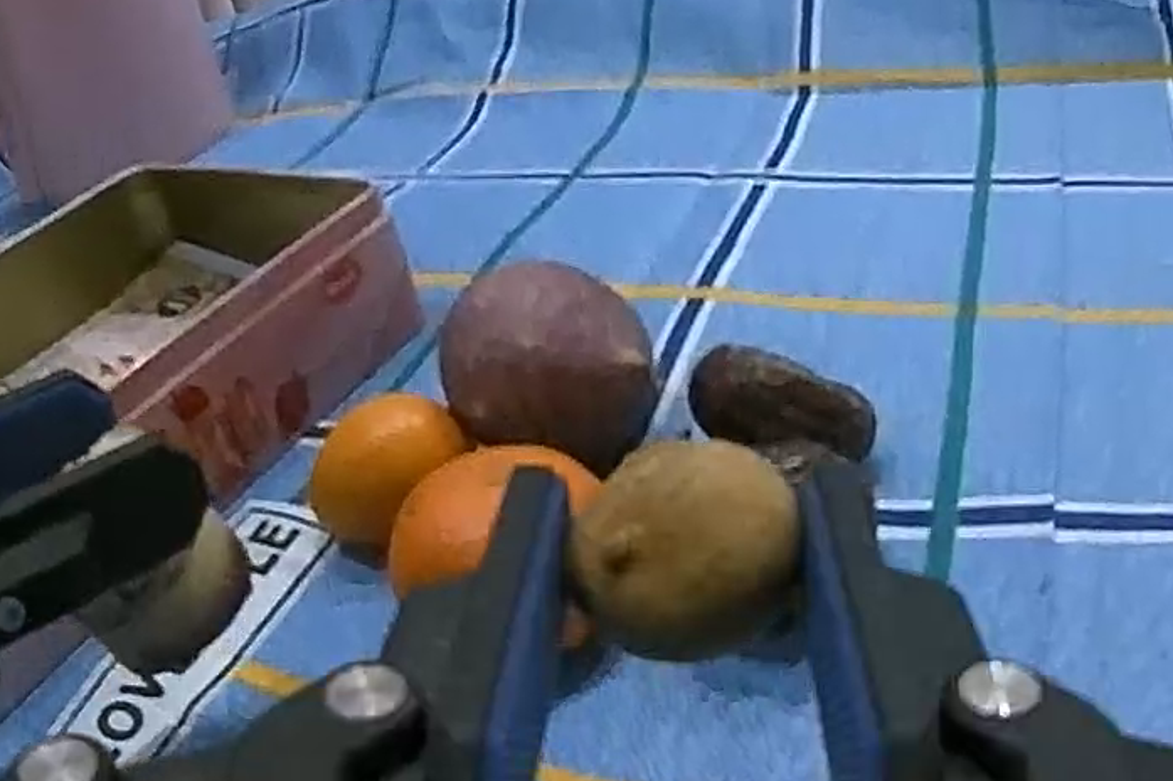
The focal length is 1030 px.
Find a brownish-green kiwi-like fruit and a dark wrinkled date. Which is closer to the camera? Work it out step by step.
Brownish-green kiwi-like fruit: at (687, 546), depth ≈ 10.6 cm
Dark wrinkled date: at (780, 401), depth ≈ 20.9 cm
Comparison: 10.6 < 20.9
Answer: brownish-green kiwi-like fruit
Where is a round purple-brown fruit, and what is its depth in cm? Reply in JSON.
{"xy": [549, 376], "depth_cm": 22.0}
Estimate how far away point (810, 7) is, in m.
0.440
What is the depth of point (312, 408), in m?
0.277
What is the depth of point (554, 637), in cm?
10.4
